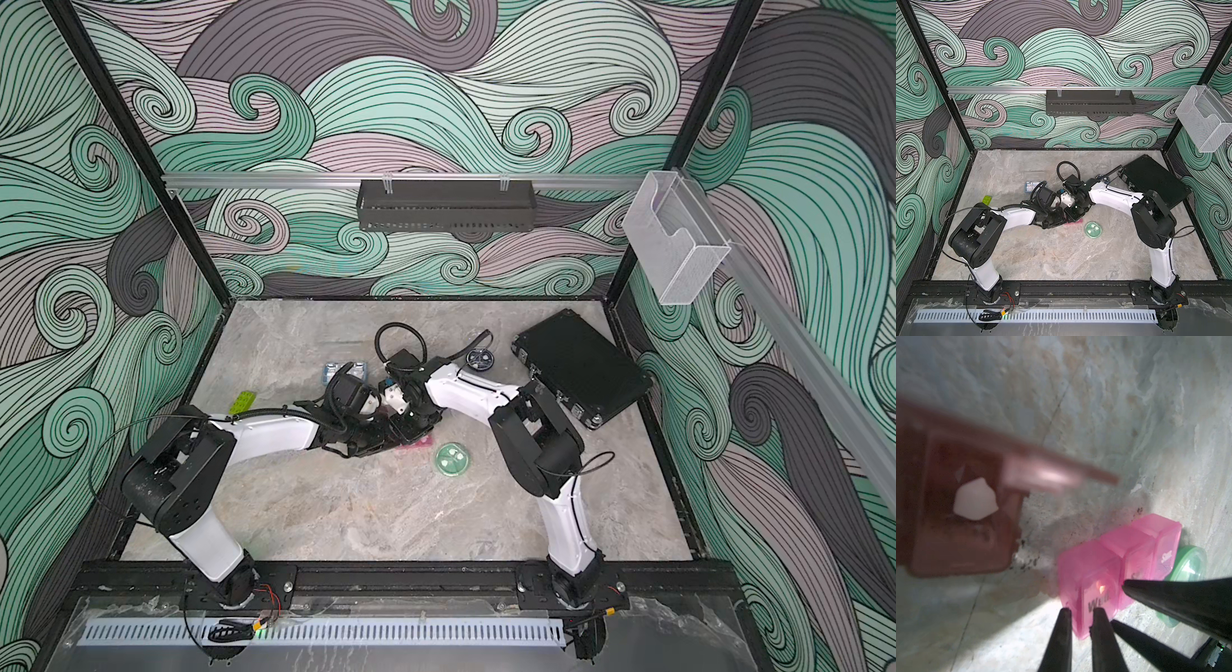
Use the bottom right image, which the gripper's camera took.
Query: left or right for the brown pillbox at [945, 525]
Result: Pretty sure it's left.
